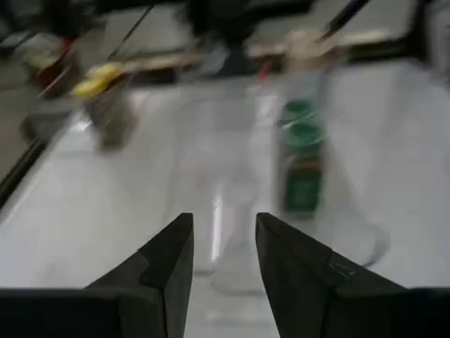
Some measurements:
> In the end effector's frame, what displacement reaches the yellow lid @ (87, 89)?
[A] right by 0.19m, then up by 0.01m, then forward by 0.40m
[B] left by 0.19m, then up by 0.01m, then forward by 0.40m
[B] left by 0.19m, then up by 0.01m, then forward by 0.40m
